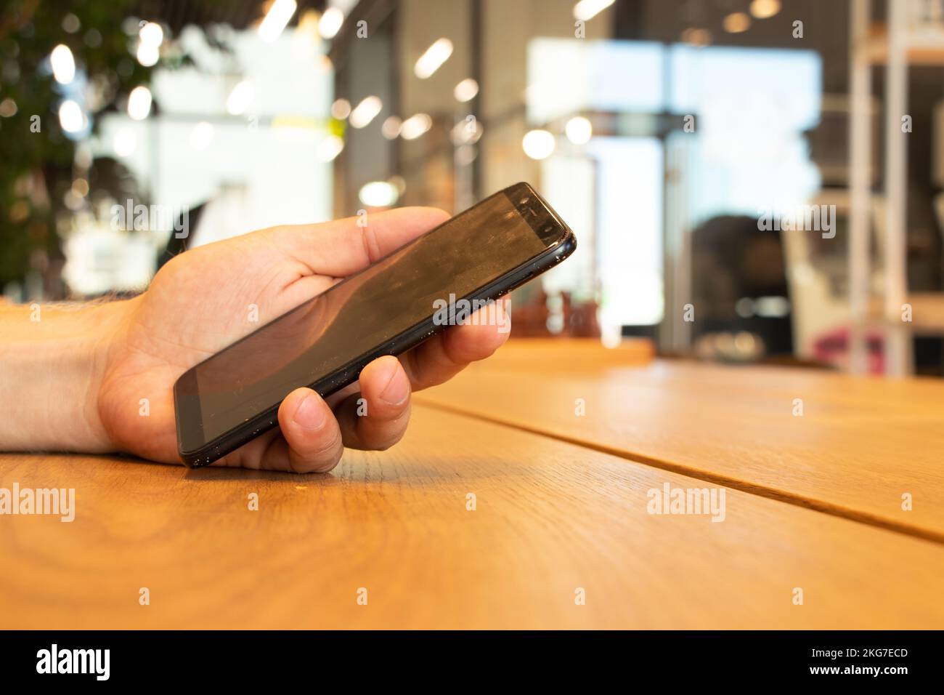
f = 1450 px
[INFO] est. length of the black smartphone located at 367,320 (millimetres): 136
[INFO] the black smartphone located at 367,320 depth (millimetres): 454
